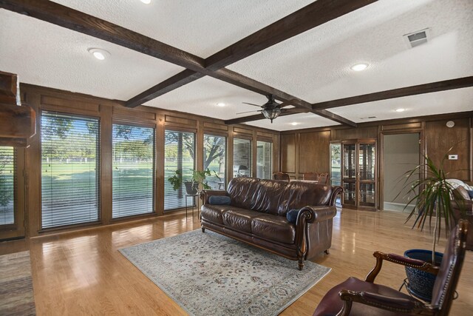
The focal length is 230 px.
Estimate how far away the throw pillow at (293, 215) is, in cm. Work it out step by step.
Edge pixels: (295, 208), (291, 223)
Real size ~ 18.9 cm
Size in the image = sqrt((295 - 291)**2 + (223 - 208)**2) = 16 px
Distance = focal length * real size / size in the image = 230 * 18.9 / 16 = 271.7 cm
